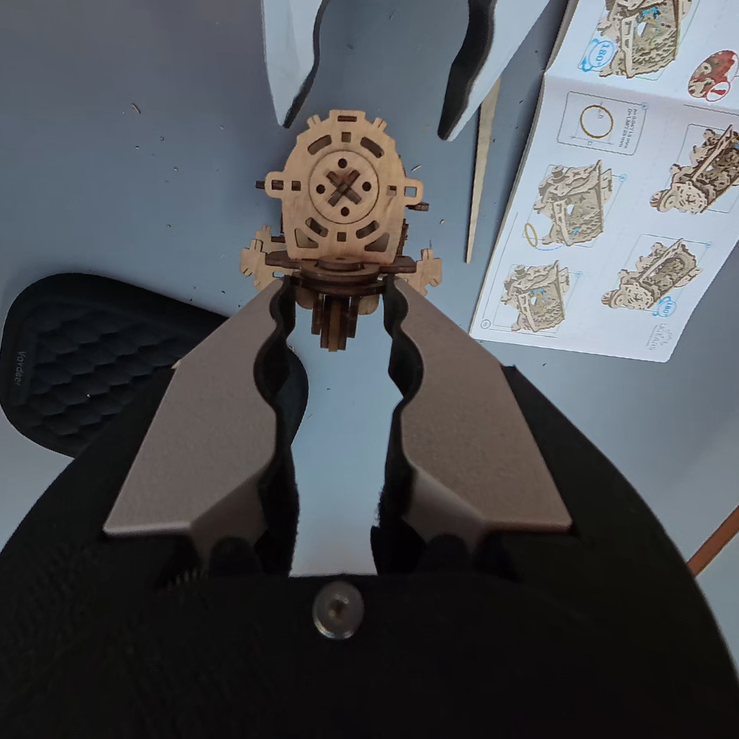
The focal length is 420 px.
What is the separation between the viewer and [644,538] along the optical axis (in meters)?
0.068

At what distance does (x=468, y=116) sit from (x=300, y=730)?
17.1 centimetres

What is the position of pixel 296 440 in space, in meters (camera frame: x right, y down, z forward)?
(-0.054, 0.047, 0.305)

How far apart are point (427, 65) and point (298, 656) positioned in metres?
0.241

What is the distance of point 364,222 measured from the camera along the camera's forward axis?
14.1 centimetres

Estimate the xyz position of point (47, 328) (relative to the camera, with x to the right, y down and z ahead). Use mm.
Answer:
(-185, -25, 227)

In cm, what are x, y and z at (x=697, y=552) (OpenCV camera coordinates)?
(27.8, 15.1, 40.2)

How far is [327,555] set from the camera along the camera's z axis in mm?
366

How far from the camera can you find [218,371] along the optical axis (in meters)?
0.092

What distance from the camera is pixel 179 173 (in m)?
0.210

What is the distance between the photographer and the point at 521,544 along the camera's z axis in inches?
2.60

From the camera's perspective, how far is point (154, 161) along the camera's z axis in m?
0.206

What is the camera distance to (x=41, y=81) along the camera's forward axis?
18.2cm

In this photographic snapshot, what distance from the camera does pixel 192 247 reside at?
0.231 m
